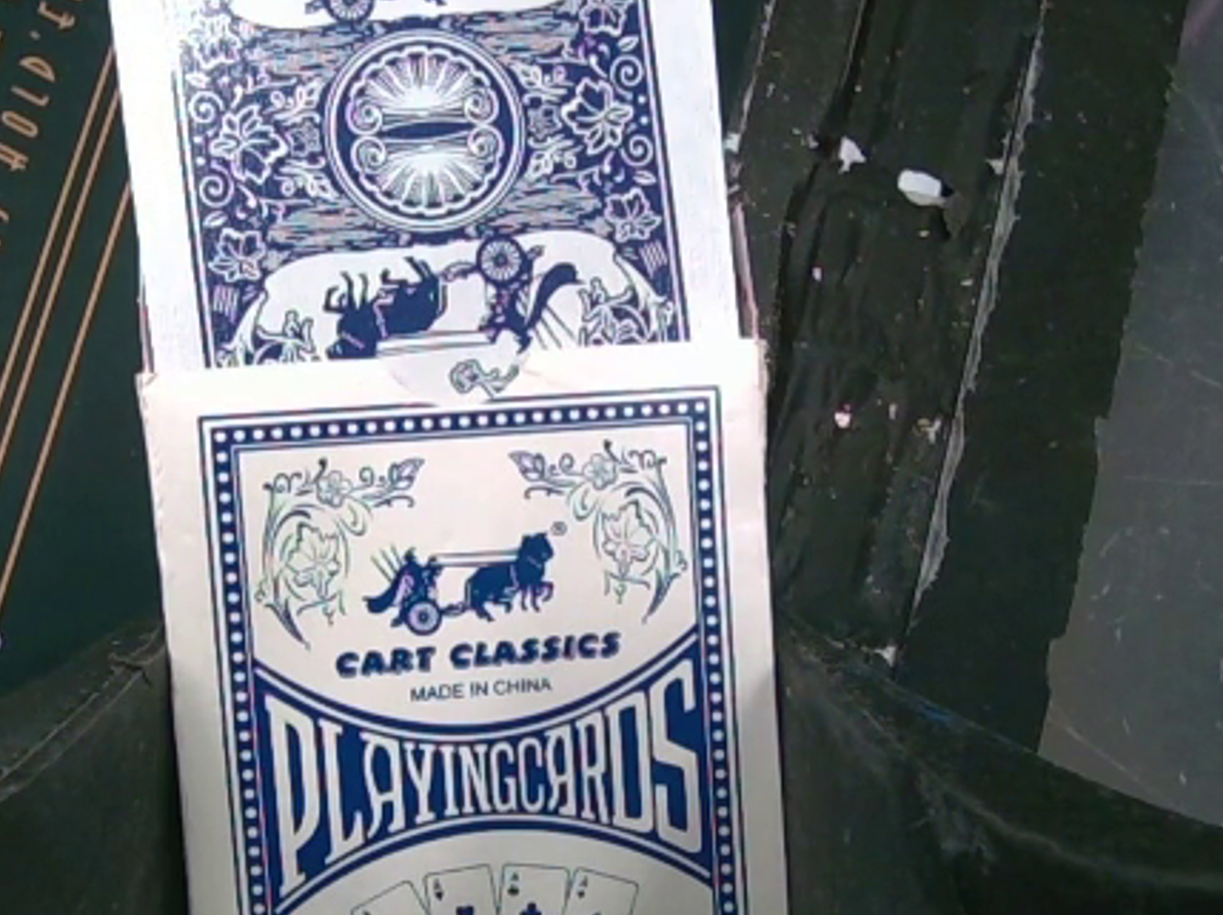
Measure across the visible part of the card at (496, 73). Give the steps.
Physical size ≈ 6.4 cm
Edge pixels: (124, 107), (712, 54)
Apparent size = sqrt((712 - 124)^2 + (107 - 54)^2) = 590 px
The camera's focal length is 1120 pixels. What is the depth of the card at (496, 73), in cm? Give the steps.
Depth = focal length * physical size / apparent size = 1120 * 6.4 / 590 = 12.1 cm
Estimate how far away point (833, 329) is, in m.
0.40
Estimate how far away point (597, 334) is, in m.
0.12
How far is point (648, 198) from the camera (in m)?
0.12
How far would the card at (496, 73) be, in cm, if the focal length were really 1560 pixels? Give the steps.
Depth = focal length * physical size / apparent size = 1560 * 6.4 / 590 = 16.9 cm
